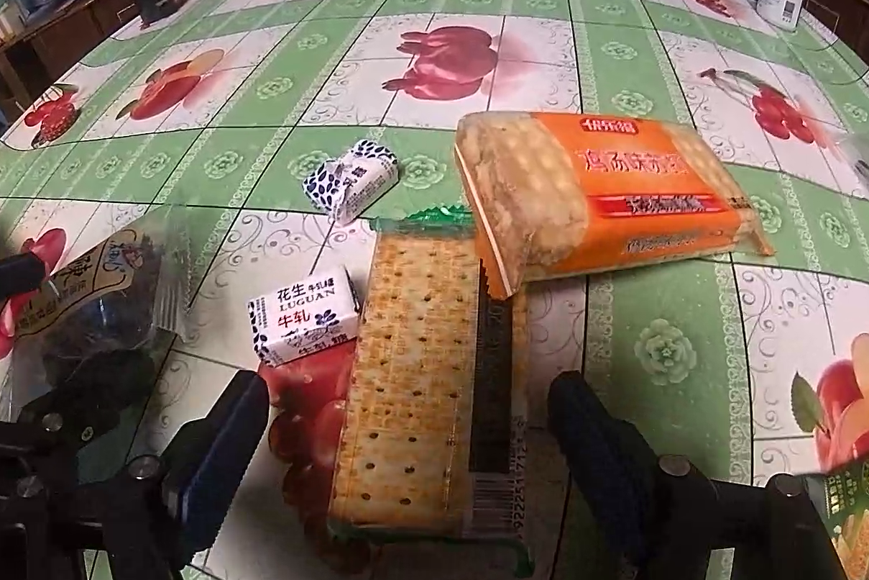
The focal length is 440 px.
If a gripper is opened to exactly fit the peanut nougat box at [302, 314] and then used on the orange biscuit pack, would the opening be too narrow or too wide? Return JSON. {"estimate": "too narrow"}
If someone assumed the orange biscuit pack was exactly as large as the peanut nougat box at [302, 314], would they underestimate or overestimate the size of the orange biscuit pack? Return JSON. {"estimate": "underestimate"}
